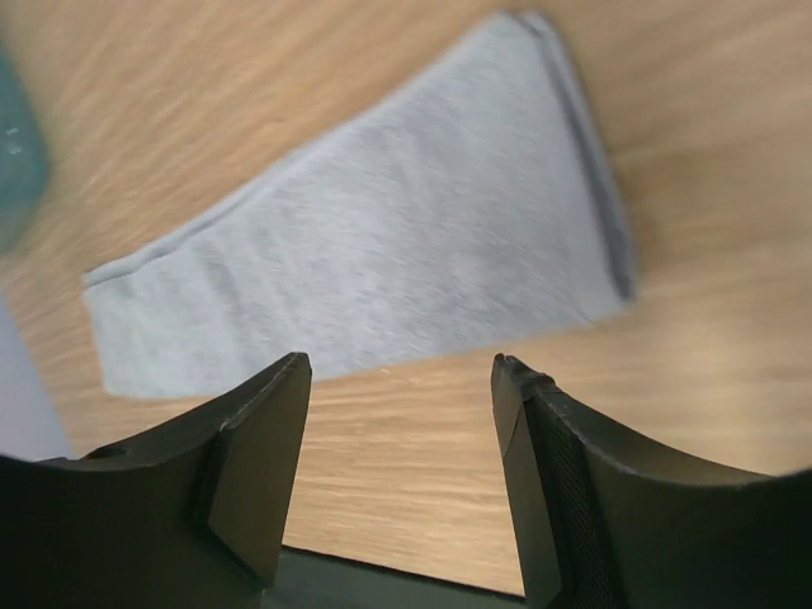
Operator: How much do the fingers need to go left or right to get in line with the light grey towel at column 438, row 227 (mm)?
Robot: right: 17 millimeters
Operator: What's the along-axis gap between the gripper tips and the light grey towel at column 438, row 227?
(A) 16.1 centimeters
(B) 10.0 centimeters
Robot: (B)
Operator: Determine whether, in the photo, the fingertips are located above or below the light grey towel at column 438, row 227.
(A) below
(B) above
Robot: (A)
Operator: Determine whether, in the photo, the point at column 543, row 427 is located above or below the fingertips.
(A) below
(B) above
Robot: (A)
